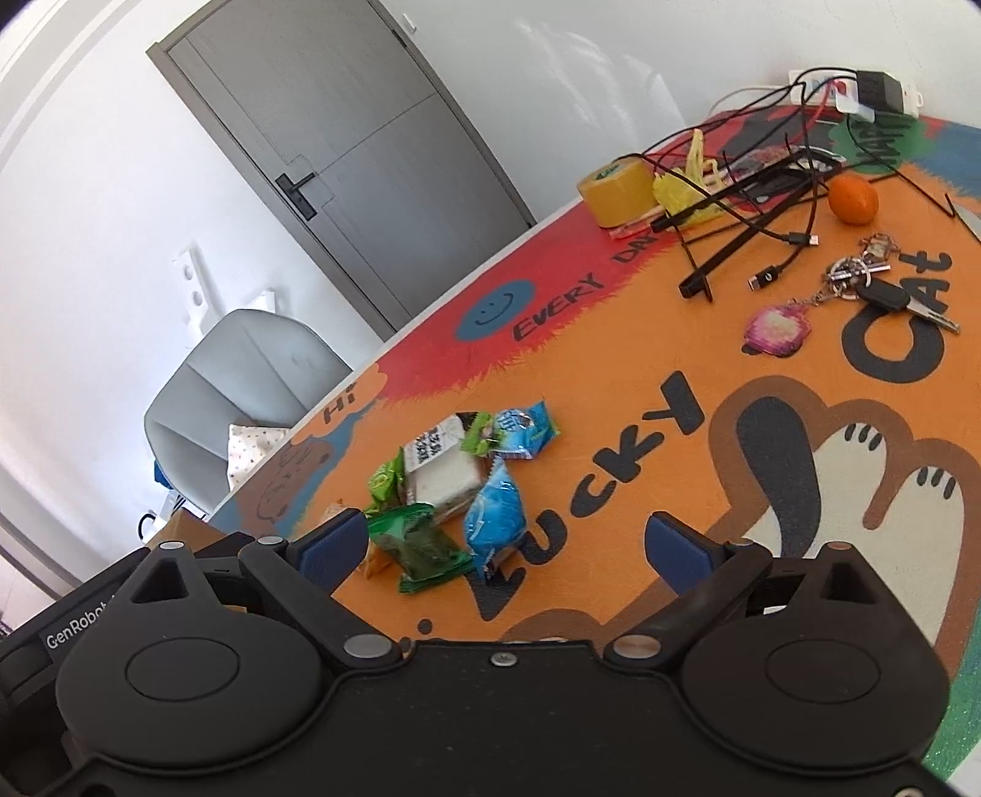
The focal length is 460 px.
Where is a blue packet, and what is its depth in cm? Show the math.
Location: (497, 515)
Endpoints: (470, 508), (523, 536)
Apparent size = √((523 − 470)² + (536 − 508)²) = 60 px
Physical size ≈ 3.1 cm
Depth = focal length × physical size ÷ apparent size = 460 × 3.1 ÷ 60 = 23.8 cm
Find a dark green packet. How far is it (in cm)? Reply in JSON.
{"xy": [420, 546], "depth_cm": 23.1}
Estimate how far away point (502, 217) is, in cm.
186.8
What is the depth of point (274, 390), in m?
0.91
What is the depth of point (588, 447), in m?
0.26
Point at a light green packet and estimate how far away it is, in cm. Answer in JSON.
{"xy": [387, 482], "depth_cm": 29.1}
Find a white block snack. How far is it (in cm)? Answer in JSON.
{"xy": [445, 469], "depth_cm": 27.7}
